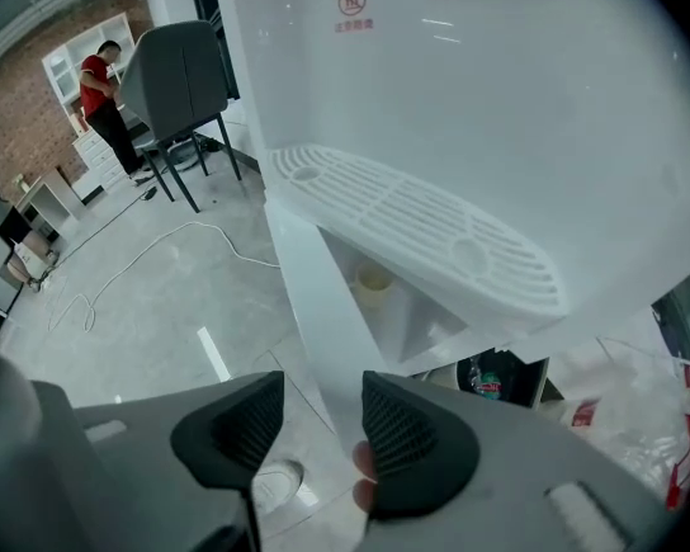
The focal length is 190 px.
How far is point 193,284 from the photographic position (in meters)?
0.572

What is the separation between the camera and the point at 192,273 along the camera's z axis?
597 millimetres

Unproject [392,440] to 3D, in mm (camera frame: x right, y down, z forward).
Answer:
(23, 74, 70)

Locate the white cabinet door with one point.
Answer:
(317, 322)

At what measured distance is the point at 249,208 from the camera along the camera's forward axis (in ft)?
2.641

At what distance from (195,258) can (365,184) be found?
2.660ft

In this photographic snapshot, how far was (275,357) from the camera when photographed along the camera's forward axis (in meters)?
0.472

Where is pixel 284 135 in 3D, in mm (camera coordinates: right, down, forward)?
(-48, -120, 134)

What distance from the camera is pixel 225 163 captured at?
1.114 m

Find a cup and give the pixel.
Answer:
(374, 281)

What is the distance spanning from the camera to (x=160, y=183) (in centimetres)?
73.9

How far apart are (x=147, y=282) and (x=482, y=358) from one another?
113.6cm

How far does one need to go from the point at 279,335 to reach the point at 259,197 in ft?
2.325

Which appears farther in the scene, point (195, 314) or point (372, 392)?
point (195, 314)

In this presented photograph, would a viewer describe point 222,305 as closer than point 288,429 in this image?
No

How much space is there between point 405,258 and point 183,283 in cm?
79.7

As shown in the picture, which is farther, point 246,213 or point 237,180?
point 237,180

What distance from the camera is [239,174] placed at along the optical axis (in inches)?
36.90

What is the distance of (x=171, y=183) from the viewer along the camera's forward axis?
1.007 m

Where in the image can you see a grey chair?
(176, 80)
